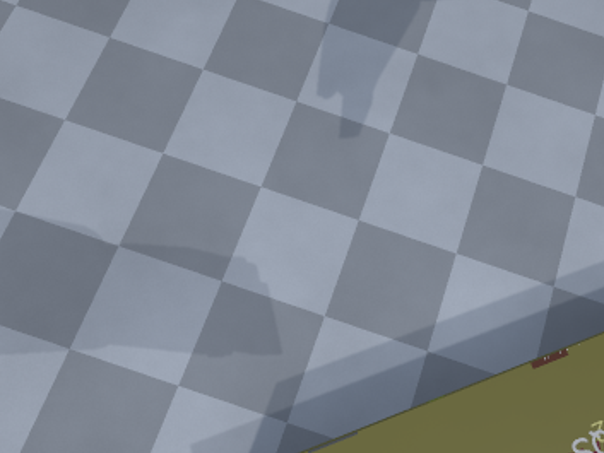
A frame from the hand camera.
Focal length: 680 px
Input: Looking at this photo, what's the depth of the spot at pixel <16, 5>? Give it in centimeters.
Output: 33.6 cm
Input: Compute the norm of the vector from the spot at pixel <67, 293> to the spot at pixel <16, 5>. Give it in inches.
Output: 5.6 in
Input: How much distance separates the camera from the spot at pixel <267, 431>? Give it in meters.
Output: 0.272 m
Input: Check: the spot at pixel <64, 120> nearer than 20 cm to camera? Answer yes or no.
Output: No
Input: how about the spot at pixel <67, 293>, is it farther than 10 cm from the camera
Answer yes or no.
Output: Yes
